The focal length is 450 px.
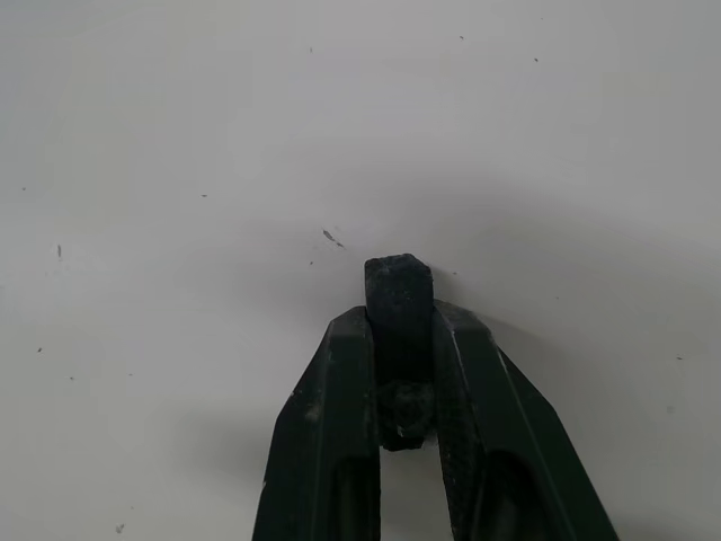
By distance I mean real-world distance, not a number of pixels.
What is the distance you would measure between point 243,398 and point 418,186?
0.069 m

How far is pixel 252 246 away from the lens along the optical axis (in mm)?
114

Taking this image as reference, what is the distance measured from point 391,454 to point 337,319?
0.040 m

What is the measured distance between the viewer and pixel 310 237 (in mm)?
114

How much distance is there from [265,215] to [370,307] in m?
0.042

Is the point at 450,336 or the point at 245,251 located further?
the point at 245,251

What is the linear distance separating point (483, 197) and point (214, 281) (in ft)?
0.236

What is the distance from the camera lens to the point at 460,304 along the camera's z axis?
0.109m

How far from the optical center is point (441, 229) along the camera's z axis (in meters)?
0.112

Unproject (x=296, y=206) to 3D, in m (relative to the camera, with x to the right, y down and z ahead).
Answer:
(-0.015, -0.017, 0.116)

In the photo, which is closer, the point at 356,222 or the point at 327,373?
the point at 327,373

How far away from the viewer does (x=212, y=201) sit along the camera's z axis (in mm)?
116

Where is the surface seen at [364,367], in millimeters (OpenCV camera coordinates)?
(1, 16, 72)

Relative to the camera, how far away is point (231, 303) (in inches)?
4.45

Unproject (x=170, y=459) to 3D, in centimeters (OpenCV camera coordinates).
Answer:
(-4.5, 4.6, 10.8)

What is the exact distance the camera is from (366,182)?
0.116 m

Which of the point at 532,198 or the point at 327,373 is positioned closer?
the point at 327,373

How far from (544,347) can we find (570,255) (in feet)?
0.078

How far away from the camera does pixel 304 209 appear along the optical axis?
115 mm

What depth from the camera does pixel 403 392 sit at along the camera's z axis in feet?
0.285

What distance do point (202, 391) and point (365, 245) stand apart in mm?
55
